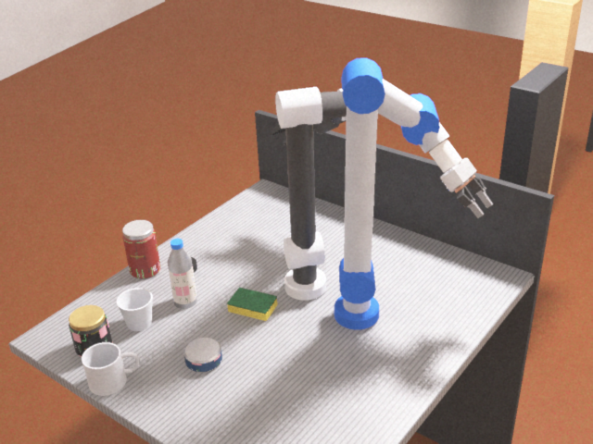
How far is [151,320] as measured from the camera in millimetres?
1822

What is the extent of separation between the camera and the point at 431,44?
5.656 meters

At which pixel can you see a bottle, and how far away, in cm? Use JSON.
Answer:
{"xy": [182, 276], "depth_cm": 181.4}

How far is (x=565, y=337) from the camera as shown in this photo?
2.883 m

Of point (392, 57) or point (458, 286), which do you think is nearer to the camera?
point (458, 286)

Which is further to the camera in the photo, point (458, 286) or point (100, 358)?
point (458, 286)

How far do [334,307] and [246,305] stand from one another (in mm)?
215

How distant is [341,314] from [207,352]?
330 mm

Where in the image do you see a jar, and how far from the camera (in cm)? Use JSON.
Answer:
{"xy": [141, 249], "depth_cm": 192.3}

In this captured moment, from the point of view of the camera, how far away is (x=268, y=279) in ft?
6.418

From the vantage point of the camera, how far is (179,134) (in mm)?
4518

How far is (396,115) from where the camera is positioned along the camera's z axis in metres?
1.562

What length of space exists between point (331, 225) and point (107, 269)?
1.552 meters

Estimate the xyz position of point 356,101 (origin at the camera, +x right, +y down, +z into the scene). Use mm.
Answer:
(117, -237, 1466)

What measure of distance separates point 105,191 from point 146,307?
232.3cm

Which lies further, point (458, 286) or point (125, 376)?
point (458, 286)

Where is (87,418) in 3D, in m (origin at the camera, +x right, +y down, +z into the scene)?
(-0.733, 0.691, 2.627)

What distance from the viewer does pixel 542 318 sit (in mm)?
2979

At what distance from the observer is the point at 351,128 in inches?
59.91
